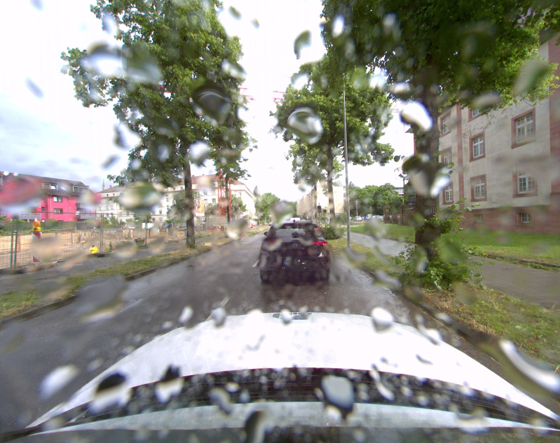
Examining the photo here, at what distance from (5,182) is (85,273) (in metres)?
67.5

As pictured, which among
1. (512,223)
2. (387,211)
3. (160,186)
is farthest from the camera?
(387,211)

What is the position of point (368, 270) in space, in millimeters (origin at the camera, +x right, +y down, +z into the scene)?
(2558, 1386, 6821)

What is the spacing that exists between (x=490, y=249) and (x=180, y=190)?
212 feet

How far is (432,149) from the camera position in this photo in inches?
194

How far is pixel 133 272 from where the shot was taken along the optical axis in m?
7.70

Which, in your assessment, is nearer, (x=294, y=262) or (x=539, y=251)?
(x=294, y=262)

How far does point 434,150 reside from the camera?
495 cm

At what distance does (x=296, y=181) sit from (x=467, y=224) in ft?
60.5

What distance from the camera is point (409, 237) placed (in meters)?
5.28

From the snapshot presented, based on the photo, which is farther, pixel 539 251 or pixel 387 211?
pixel 387 211

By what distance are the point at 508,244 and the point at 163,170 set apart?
1497 cm

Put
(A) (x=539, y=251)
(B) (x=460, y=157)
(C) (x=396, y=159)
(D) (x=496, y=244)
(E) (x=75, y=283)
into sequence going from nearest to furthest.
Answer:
(C) (x=396, y=159), (E) (x=75, y=283), (A) (x=539, y=251), (D) (x=496, y=244), (B) (x=460, y=157)

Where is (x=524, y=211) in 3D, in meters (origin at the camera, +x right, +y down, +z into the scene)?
(15.88, -0.64, 15.07)

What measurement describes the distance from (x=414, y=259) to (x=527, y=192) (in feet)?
54.3

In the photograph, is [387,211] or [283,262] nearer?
[283,262]

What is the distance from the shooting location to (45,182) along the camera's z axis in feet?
189

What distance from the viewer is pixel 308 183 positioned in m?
28.1

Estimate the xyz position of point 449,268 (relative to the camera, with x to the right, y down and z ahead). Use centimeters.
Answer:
(332, 92, 461)

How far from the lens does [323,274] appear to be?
556cm

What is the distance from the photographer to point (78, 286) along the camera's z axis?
5950 mm

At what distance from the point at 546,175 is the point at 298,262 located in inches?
701

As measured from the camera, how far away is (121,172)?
1124 cm
